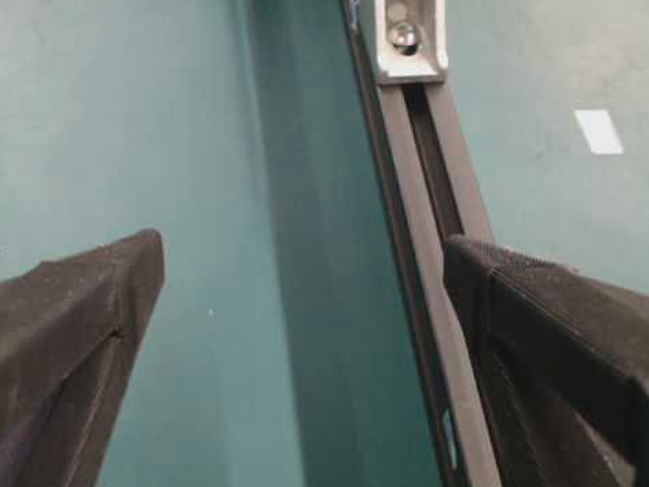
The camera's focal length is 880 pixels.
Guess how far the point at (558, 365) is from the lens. 114 millimetres.
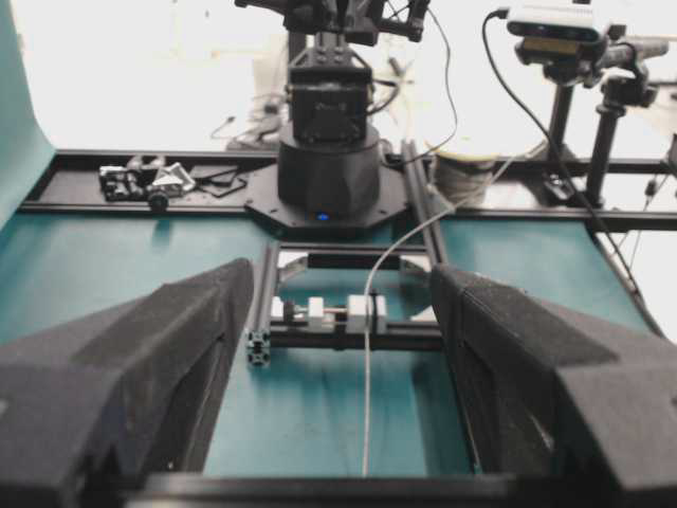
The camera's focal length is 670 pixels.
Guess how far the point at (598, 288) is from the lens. 704 millimetres.
